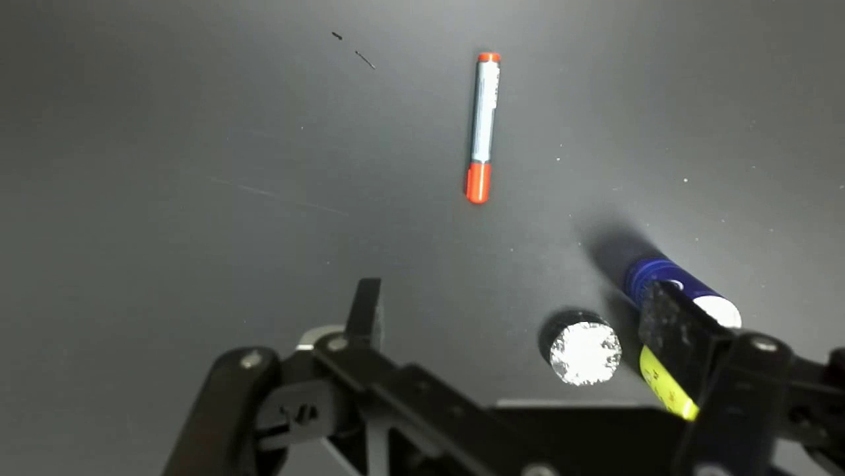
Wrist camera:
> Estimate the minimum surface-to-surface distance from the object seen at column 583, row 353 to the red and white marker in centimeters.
15.2cm.
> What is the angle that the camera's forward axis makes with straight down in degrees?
17°.
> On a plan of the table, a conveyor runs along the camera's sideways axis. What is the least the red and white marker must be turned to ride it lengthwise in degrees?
86°.
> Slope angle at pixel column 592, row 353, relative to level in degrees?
3°.
